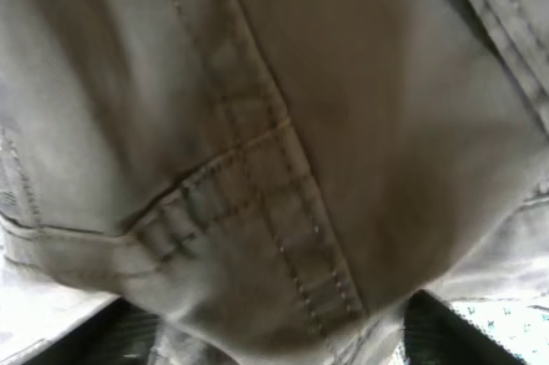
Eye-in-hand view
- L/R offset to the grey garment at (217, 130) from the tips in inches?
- left by 0.5 inches
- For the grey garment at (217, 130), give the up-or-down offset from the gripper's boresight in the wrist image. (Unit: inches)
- up by 1.7 inches
